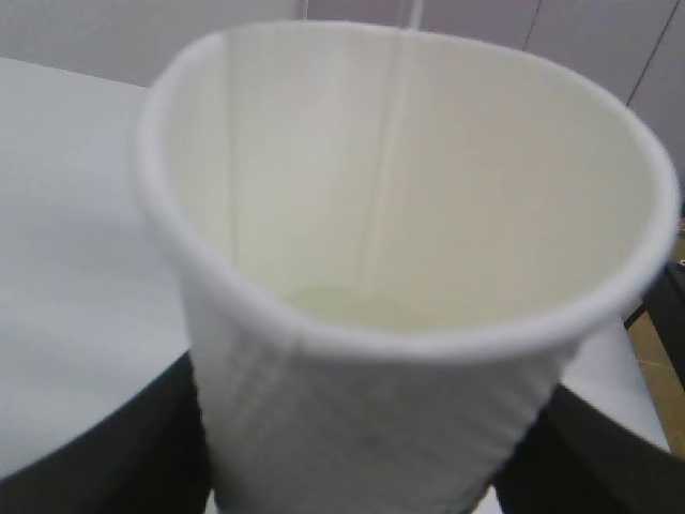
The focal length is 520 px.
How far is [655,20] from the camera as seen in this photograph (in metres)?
1.309

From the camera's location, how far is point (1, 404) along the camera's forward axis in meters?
0.222

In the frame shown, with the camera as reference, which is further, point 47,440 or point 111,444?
point 47,440

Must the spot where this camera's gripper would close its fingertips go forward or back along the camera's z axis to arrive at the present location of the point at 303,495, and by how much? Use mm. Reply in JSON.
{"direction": "back", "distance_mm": 43}

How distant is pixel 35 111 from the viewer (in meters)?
0.414

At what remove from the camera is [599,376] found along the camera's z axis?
0.953 feet

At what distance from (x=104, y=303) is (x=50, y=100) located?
24.4cm

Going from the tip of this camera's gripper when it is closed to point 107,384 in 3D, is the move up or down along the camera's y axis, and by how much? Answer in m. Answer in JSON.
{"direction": "down", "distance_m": 0.034}

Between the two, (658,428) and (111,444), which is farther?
(658,428)

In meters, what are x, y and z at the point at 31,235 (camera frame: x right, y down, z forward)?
(-0.179, -0.003, 0.305)

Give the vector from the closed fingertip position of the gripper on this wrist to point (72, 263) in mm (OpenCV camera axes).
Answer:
(-151, -18, 173)

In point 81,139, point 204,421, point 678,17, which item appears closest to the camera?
point 204,421

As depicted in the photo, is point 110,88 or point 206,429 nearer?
point 206,429

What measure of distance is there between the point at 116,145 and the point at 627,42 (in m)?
1.367

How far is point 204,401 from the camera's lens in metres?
0.101

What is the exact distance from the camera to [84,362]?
0.246m

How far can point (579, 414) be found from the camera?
0.281ft

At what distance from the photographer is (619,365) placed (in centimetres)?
30.0

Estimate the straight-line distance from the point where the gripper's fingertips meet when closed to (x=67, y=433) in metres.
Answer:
0.158

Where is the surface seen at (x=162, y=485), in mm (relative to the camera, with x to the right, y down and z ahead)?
(-28, 38, 82)

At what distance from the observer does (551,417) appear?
0.281 ft

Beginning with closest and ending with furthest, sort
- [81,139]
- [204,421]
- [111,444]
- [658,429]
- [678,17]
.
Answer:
[111,444], [204,421], [658,429], [81,139], [678,17]

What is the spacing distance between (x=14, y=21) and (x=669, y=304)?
60.0 cm

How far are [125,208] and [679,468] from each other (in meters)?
0.330

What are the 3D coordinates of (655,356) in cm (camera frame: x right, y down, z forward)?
(17.8, 6.6, 30.2)

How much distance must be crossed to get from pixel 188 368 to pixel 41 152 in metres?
0.337
